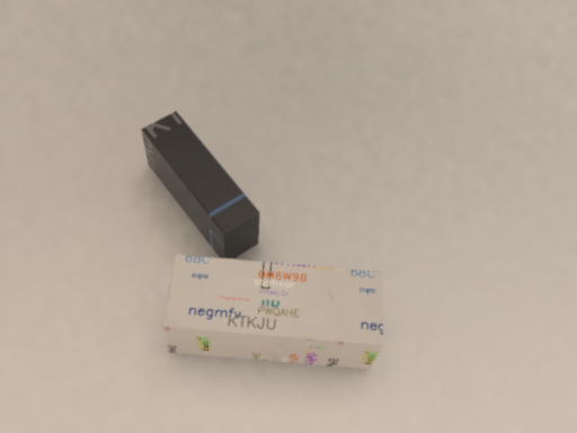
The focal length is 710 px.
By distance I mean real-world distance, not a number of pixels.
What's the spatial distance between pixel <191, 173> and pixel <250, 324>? Around 7.4 centimeters.
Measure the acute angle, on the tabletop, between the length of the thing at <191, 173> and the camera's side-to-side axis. Around 53°.
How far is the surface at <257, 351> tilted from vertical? Around 0°.
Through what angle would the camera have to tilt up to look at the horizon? Around 60°.
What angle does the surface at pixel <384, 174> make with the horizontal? Around 0°.
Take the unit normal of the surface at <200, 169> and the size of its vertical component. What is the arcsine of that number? Around 90°.
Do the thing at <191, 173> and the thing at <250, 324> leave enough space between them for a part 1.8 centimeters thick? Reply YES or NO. NO.
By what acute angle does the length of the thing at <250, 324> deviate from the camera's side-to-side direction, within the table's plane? Around 4°.
